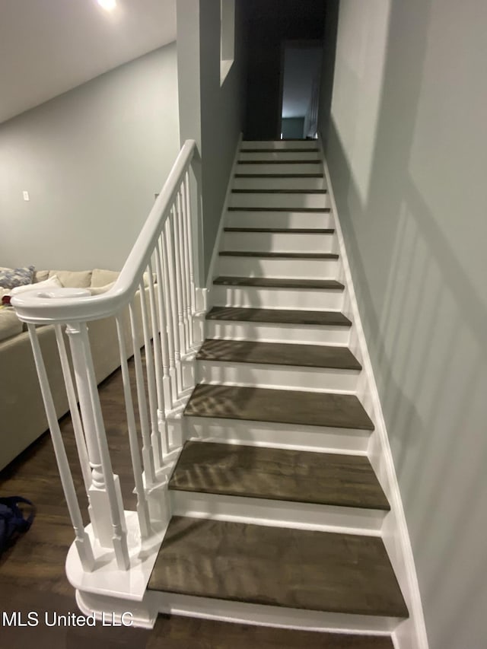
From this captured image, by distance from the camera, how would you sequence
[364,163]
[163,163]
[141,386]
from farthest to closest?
[163,163] → [364,163] → [141,386]

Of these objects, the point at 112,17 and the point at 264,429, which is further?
the point at 112,17

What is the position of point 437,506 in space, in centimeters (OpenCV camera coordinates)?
(56, 52, 92)

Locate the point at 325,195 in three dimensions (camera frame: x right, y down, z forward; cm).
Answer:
(63, -99, 249)

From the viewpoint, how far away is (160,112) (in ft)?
11.9

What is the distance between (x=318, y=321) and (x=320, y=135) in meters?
2.27

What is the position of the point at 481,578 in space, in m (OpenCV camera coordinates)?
(0.54, 0.58, 0.74)

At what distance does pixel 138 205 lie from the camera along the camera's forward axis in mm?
3961

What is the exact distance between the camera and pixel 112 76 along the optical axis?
360 centimetres

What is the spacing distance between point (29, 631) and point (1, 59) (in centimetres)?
407

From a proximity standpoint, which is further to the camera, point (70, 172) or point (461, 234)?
point (70, 172)

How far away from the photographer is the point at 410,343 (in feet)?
3.75

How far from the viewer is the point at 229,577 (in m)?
1.08

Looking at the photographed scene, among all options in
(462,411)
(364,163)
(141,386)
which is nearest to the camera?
(462,411)

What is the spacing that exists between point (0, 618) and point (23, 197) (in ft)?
14.7

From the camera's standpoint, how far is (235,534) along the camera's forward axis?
48.2 inches

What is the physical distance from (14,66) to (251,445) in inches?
156

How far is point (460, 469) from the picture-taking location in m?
0.83

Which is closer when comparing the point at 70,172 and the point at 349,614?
the point at 349,614

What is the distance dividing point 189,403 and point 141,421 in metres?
0.40

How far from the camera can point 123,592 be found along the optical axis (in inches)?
39.5

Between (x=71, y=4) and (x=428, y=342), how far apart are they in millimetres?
3557

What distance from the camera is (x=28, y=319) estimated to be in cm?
75
